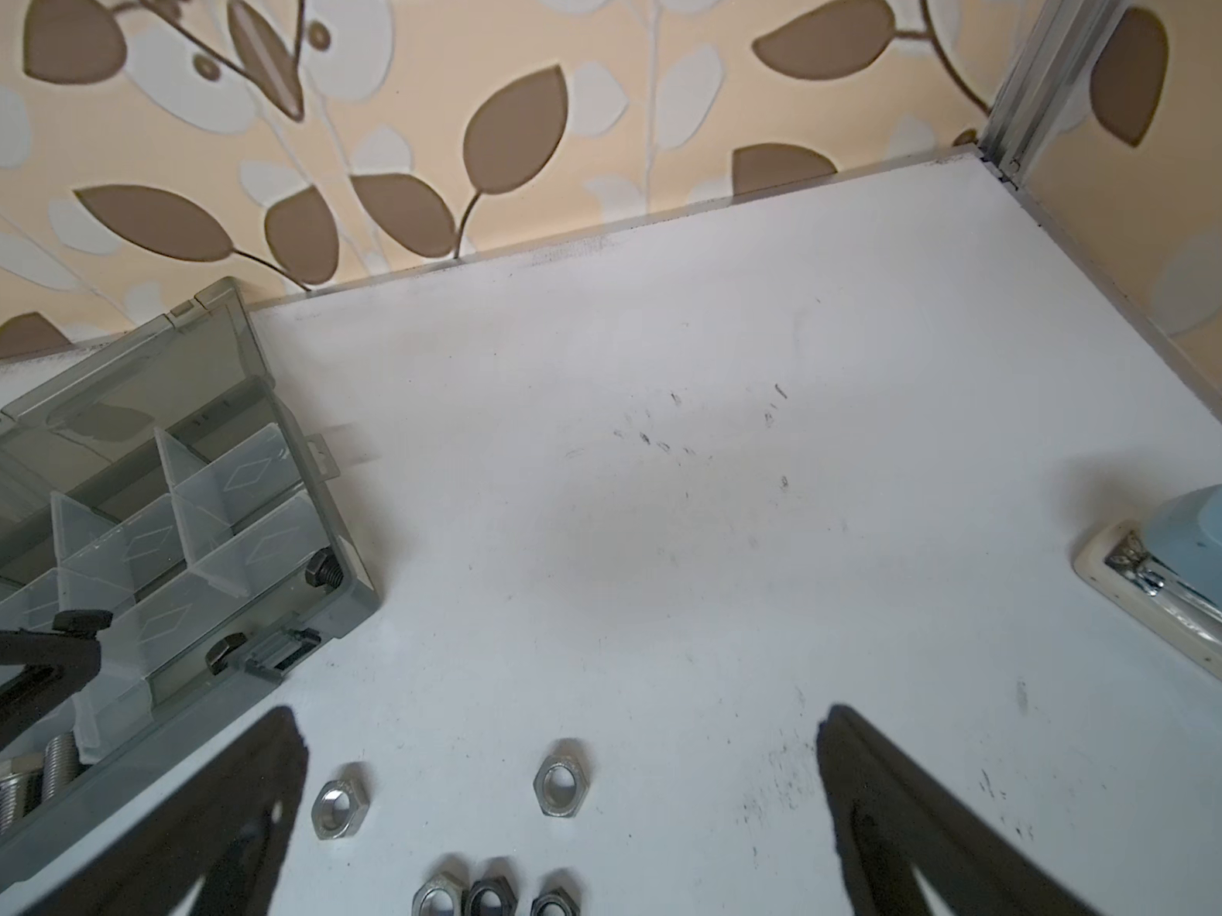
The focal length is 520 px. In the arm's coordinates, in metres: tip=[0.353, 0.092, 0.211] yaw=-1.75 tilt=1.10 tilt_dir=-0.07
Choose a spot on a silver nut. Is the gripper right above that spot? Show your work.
Silver nut: at (338, 807)
Going straight down, the gripper lands at: (636, 805)
Offset right in the image ≈ -0.159 m
Offset up in the image ≈ -0.002 m
Image right, in the arm's axes = (cos(yaw), sin(yaw)) = (cos(-1.75), sin(-1.75)) = (-0.178, -0.984)
Image up, in the arm's axes = (-sin(yaw), cos(yaw)) = (0.984, -0.178)
Move = offset right * image right + offset up * image up = -0.159 * (-0.178, -0.984) + (-0.002) * (0.984, -0.178) = (0.026, 0.157) m
New position = tip + move = (0.353, 0.092) + (0.026, 0.157) = (0.379, 0.249) m
Length of the move = sqrt(0.026^2 + 0.157^2) = 0.159 m
Lined up (within 0.02 m)? 0.159 >= 0.02, so no
